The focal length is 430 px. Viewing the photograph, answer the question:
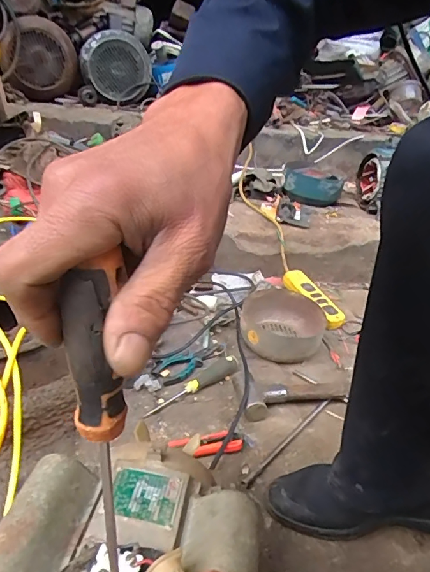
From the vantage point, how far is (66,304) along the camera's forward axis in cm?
18.9

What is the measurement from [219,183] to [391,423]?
320mm

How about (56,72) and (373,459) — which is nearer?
(373,459)

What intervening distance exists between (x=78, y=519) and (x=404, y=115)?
2109mm

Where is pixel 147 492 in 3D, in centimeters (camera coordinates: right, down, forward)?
(-6.1, 18.7, 38.9)

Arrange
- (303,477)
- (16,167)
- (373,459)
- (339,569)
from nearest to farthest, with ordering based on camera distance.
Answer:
1. (373,459)
2. (339,569)
3. (303,477)
4. (16,167)

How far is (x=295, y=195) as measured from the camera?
1344mm

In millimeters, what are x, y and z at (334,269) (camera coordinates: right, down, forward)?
(344, -47, 1238)

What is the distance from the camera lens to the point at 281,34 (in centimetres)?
27.2

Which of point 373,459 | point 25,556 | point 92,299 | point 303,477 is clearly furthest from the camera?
point 303,477

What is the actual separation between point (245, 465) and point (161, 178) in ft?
1.83

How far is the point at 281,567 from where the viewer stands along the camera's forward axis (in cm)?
51.3

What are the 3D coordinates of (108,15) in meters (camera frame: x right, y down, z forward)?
(-0.417, -1.058, 1.682)

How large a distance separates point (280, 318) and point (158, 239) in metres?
0.84

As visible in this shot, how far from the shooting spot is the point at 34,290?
172 millimetres

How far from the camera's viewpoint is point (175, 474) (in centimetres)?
41.0

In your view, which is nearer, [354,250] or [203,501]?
[203,501]

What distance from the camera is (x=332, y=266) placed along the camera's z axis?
4.012 feet

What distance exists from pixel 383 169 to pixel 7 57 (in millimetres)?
1305

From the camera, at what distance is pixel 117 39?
1551mm

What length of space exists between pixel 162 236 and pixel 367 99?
81.14 inches

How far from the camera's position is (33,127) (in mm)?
1179

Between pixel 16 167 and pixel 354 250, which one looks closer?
pixel 16 167
